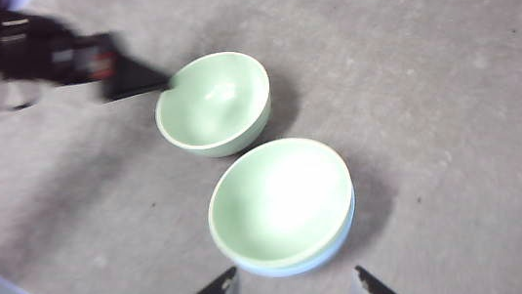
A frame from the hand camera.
left or right from the gripper to the top green bowl at (214, 110): left
the top green bowl at (214, 110) along-axis offset from the gripper tips (millimeters): 432
